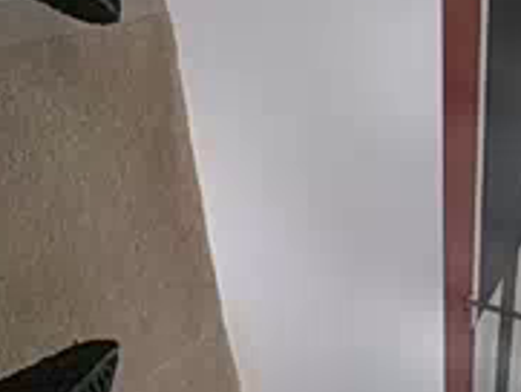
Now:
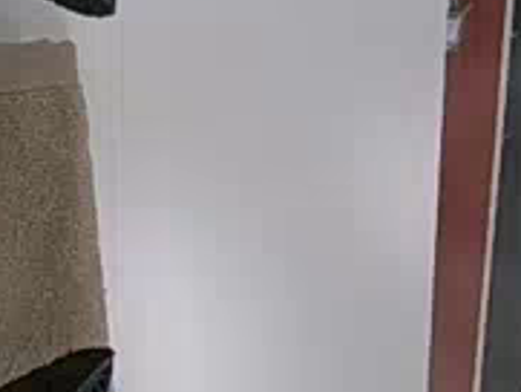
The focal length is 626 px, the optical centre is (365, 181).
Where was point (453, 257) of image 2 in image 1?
[447, 117]
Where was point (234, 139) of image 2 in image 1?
out of view
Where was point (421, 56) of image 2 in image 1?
out of view
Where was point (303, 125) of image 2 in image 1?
out of view
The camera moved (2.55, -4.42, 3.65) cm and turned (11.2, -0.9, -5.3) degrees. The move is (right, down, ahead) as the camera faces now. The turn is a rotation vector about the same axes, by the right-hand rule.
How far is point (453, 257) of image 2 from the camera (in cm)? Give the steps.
In image 1: (447, 117)
Lens distortion: small
Corrected for the turn = (447, 117) rotated by (-11.2, 0.9, 5.3) degrees = (457, 248)
Parallax in y = 248 - 257 = -9 px, too small to triangulate
Depth ~ 293.2 cm
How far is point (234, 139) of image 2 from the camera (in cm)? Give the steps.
In image 1: out of view, so can't triangulate
Depth ~ 36.7 cm
